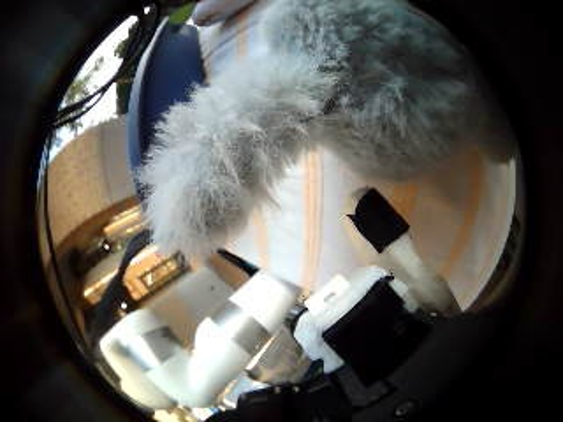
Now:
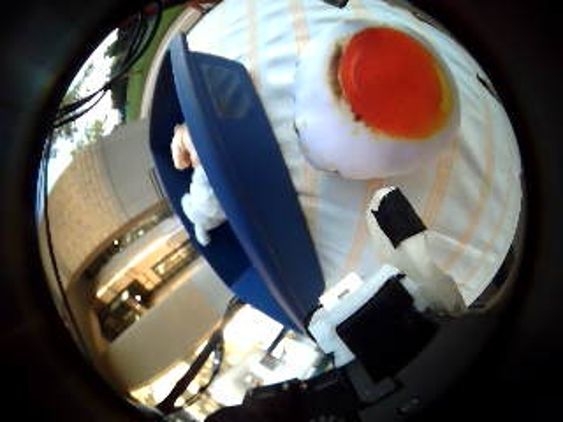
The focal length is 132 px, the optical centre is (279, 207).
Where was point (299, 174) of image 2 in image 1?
[202, 52]
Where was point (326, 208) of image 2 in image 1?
[213, 55]
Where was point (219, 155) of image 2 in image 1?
moved
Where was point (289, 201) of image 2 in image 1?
[187, 59]
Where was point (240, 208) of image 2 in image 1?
moved
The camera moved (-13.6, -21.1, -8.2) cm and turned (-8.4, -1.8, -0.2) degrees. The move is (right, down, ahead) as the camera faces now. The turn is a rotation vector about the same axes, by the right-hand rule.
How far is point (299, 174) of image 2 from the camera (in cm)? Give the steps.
Same point in image 1: (202, 52)
Lens distortion: too large to triangulate
Depth ≈ 14.6 cm
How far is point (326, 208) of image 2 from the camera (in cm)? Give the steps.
Same point in image 1: (213, 55)
Lens distortion: too large to triangulate
Depth ≈ 14.6 cm
